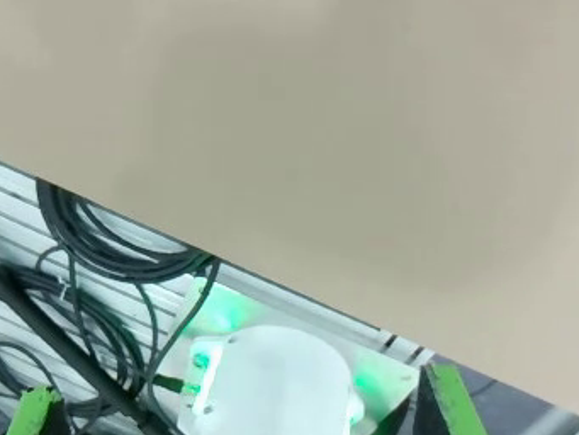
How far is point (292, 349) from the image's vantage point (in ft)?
1.817

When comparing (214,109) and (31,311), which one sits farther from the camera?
(31,311)

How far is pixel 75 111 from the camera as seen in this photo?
0.318 meters

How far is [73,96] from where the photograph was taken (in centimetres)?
31.2

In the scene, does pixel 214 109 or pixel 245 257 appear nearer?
pixel 214 109

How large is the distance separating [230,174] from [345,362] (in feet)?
1.020

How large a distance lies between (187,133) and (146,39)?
0.054m

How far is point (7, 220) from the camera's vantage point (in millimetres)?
558

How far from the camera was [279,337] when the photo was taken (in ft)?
1.833

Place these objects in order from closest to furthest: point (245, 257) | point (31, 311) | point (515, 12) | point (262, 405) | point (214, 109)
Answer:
point (515, 12), point (214, 109), point (245, 257), point (262, 405), point (31, 311)

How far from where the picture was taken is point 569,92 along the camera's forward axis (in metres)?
0.274

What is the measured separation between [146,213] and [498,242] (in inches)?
7.84

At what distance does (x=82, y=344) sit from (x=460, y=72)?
502 millimetres

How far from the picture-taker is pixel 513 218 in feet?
1.038

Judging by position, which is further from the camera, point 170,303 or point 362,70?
point 170,303

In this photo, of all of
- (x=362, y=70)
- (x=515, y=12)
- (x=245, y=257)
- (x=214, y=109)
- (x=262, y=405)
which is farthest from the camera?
(x=262, y=405)

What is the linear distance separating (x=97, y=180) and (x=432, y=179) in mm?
186

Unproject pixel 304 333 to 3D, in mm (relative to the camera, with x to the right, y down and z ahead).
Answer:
(15, 108, 565)

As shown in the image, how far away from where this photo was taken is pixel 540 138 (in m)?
0.290

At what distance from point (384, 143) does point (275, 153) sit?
56mm

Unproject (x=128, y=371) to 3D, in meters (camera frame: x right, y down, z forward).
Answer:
(-0.175, 0.167, 0.640)

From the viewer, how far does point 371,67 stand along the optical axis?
28.3 cm

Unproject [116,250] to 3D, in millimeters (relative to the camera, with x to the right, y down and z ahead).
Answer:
(-160, 30, 554)
